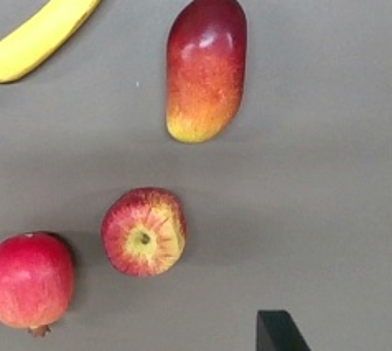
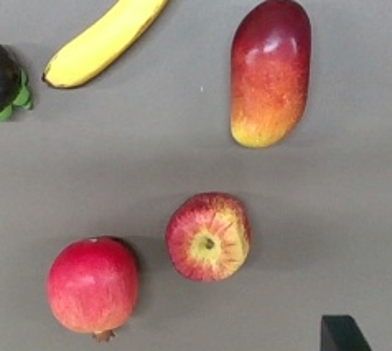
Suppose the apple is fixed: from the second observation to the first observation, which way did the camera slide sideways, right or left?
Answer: right
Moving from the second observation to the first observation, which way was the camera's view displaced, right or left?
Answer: right
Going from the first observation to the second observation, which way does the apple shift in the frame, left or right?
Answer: right
